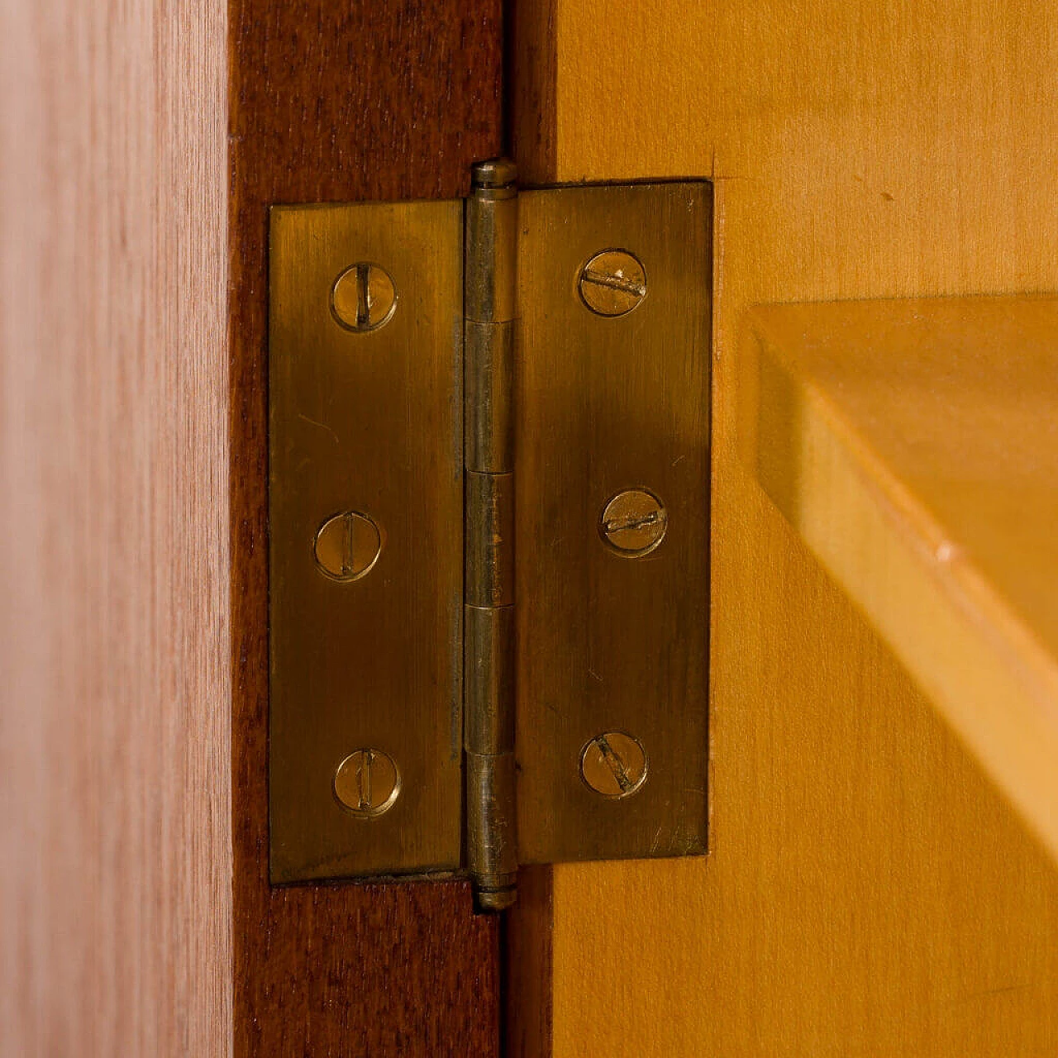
**Question:** What's the straight distance from the slotted brass screw at (367, 783) over to the hinge barrel at (490, 536), in mm?
**Answer:** 27 mm.

**Question:** For my lab report, what is the width of the brass hinge at (491, 530), in mm?
**Answer:** 41 mm.

**Question:** If you measured the brass hinge at (491, 530) with a tape, what would you get along its longest side, in mm?
**Answer:** 69 mm.

